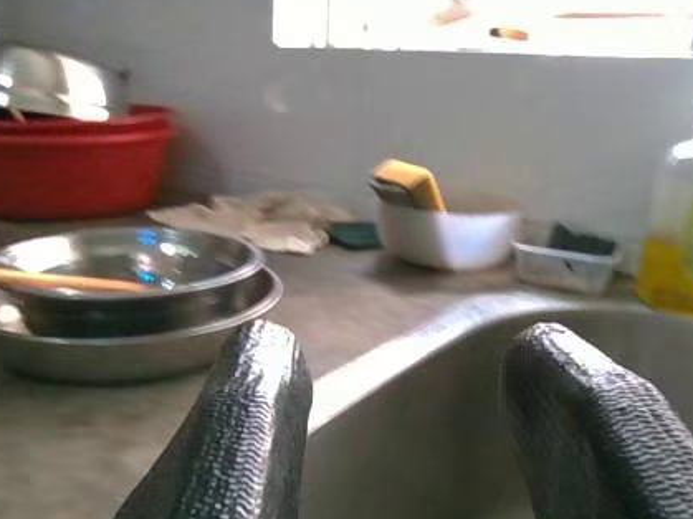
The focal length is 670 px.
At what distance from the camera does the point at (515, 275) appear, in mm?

584 millimeters

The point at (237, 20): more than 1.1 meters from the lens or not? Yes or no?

No

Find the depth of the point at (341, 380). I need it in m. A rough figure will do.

0.37 meters

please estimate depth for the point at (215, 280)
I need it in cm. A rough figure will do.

37 centimeters

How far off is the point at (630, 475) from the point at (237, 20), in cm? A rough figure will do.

84 centimeters

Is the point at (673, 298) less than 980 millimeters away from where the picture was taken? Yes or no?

Yes

